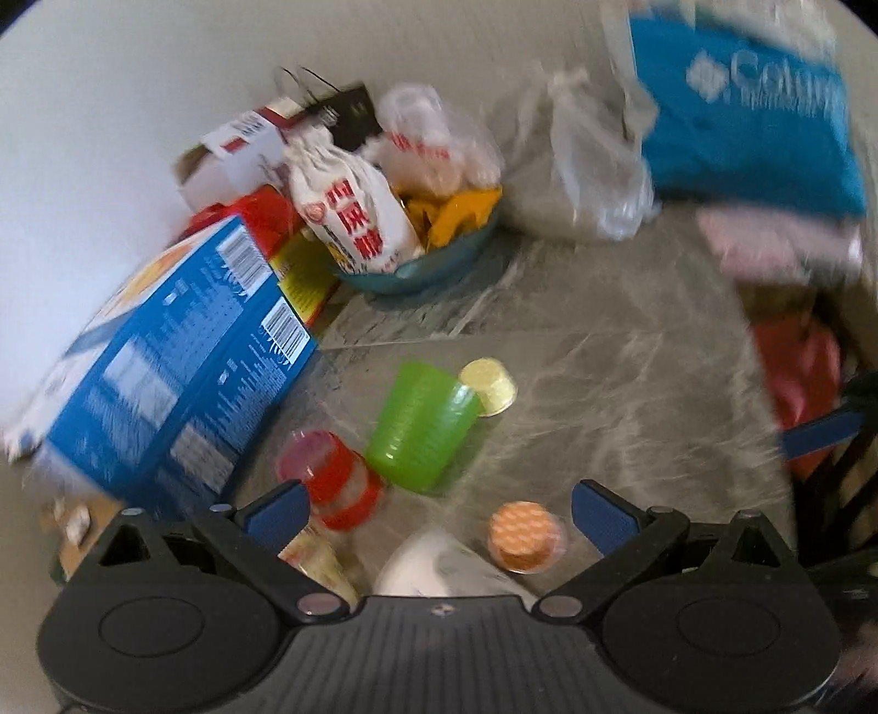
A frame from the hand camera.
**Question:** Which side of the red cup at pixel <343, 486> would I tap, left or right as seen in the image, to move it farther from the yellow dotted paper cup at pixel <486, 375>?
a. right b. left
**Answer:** a

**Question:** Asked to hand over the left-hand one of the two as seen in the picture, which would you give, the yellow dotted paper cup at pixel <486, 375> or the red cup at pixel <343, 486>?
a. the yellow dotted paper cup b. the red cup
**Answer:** b

